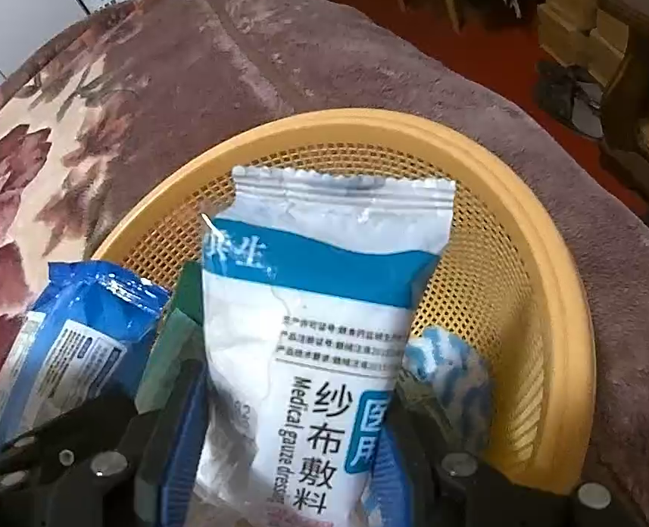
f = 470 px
Q1. distance camera the point at (538, 311)
A1. ~145 millimeters

Q2. distance camera the point at (75, 477)
A2. ~69 millimeters

Q3. distance camera the point at (553, 161)
A3. ~351 millimeters

Q4. distance camera the point at (350, 53)
A4. ~493 millimeters

Q5. distance camera the point at (83, 200)
A5. ~507 millimeters

Q6. distance camera the point at (569, 120)
A6. ~1023 millimeters

Q7. Please tell me the depth of the point at (553, 201) as seen from the camera.
A7. ~321 millimeters

Q8. What distance is there between the point at (553, 201) and the point at (83, 200)?
A8. ~500 millimeters

